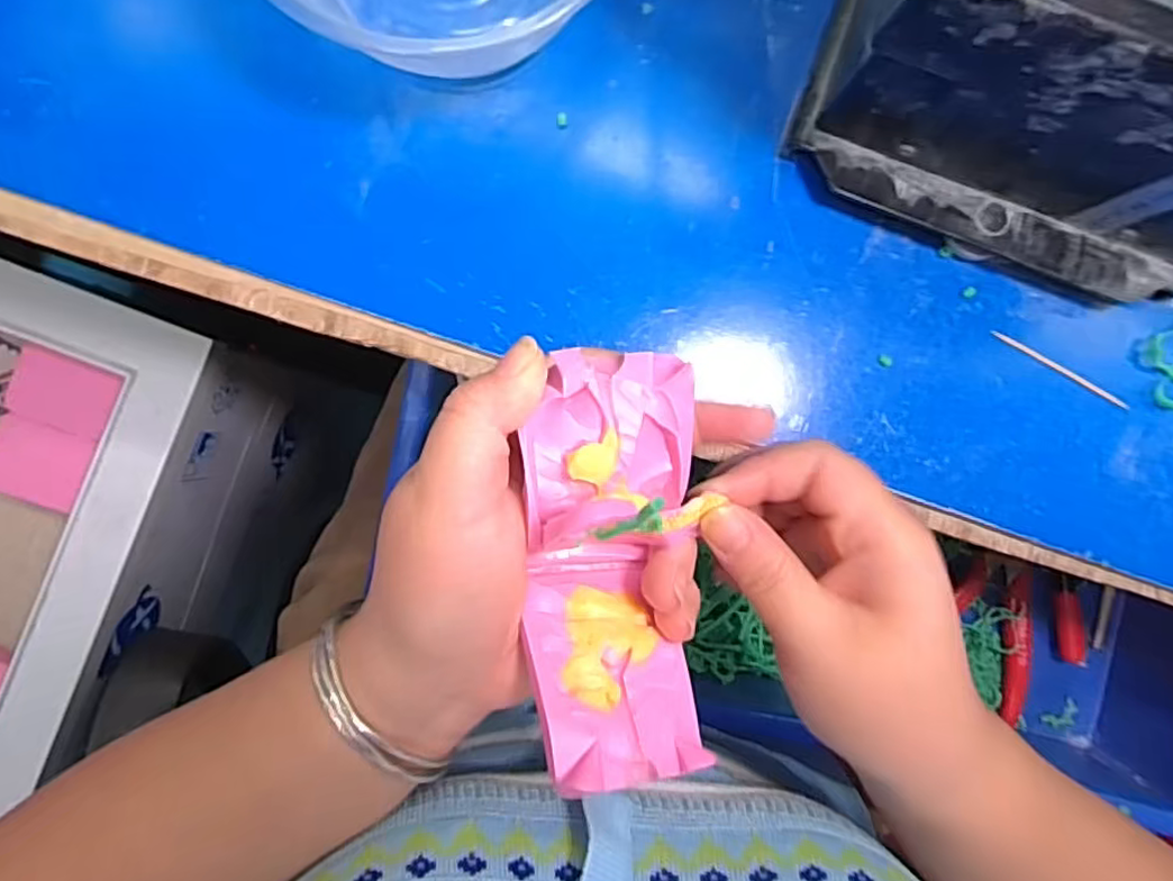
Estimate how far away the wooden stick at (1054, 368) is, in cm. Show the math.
Opposite edges: (992, 331), (1129, 409)
Real span ≈ 6.1 cm
Apparent span = sqrt((1129 - 992)^2 + (409 - 331)^2) = 158 px
Focal length ≈ 730 px
Distance from the camera = focal length * real span / apparent span = 730 * 6.1 / 158 = 28.2 cm
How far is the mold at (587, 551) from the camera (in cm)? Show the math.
Opposite edges: (584, 348), (609, 792)
Real span ≈ 12.6 cm
Apparent span = sqrt((609 - 584)^2 + (792 - 348)^2) = 445 px
Distance from the camera = focal length * real span / apparent span = 730 * 12.6 / 445 = 20.7 cm
